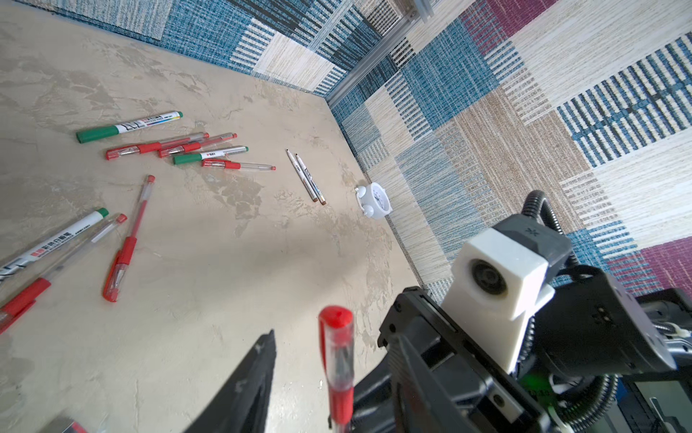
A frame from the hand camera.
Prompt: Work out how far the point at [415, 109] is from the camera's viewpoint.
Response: Approx. 0.768 m

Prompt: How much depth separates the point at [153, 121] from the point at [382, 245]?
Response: Approx. 0.369 m

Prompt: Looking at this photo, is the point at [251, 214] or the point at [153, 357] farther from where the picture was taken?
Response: The point at [251, 214]

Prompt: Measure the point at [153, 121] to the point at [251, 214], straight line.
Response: Approx. 0.186 m

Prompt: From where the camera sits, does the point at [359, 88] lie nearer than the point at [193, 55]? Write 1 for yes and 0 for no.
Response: 0

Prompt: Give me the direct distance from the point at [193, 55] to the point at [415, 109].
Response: Approx. 0.612 m

